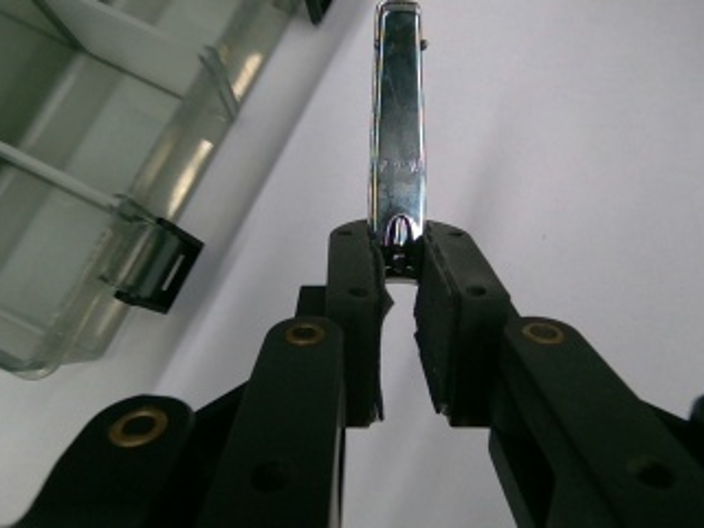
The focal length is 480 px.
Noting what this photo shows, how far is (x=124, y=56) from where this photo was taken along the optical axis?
6.40 inches

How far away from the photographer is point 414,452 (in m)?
0.158

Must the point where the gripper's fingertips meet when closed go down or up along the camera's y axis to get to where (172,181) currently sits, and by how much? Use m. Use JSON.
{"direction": "up", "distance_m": 0.028}

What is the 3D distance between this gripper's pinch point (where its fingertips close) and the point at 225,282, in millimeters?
78

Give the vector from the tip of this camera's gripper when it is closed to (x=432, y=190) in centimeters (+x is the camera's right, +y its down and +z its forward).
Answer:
(1.6, -2.9, 6.2)

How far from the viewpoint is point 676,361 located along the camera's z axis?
166mm

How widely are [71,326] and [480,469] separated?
0.430ft

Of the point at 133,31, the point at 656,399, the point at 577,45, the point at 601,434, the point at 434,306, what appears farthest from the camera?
the point at 577,45

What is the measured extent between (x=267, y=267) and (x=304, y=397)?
0.381 feet

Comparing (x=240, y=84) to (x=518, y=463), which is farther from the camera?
(x=240, y=84)

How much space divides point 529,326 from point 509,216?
11.3 centimetres

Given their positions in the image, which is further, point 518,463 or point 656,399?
point 656,399

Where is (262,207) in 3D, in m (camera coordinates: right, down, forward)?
(-0.031, -0.020, 0.170)

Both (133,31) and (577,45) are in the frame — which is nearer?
(133,31)

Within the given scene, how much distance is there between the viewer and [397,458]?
0.158 meters

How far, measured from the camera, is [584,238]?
172 millimetres

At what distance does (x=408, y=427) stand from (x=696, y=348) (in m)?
0.108

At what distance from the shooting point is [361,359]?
69 mm

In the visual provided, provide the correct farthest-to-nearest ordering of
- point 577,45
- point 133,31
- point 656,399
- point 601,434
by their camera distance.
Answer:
1. point 577,45
2. point 656,399
3. point 133,31
4. point 601,434

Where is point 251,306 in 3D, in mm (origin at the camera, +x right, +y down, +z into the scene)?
(-34, 15, 164)

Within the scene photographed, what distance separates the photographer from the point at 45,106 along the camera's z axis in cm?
17.1

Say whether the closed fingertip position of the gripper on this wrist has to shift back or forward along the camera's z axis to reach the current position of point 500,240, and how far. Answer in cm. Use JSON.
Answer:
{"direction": "forward", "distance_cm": 5.9}

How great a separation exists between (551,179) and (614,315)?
0.179ft

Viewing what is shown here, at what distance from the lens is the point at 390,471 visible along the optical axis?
0.514ft

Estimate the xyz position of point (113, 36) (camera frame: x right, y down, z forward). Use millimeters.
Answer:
(-74, -71, 150)

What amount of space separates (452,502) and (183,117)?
0.475 ft

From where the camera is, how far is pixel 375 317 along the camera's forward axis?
70 millimetres
